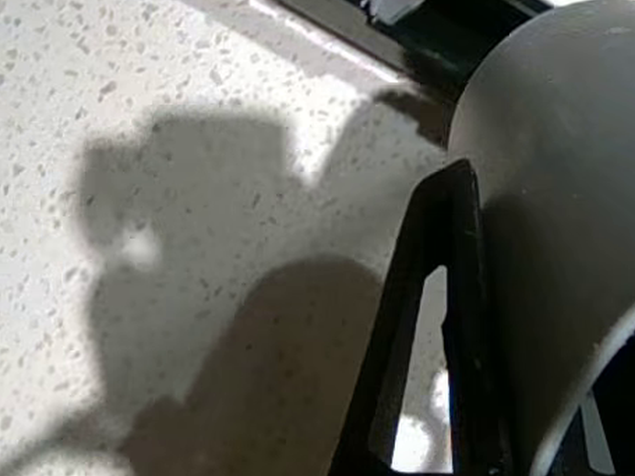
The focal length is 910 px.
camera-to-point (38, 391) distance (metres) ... 0.35
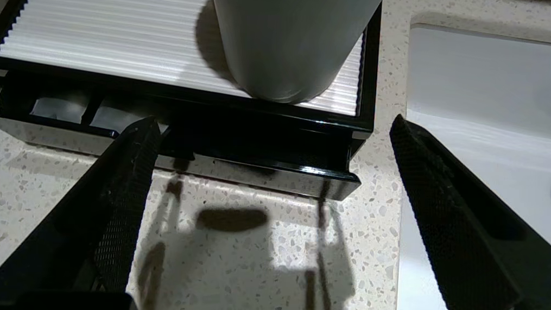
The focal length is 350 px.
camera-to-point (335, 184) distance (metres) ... 0.18
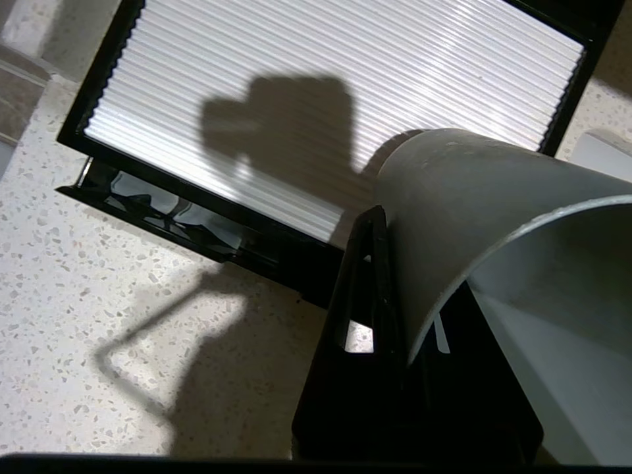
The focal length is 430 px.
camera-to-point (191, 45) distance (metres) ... 0.20
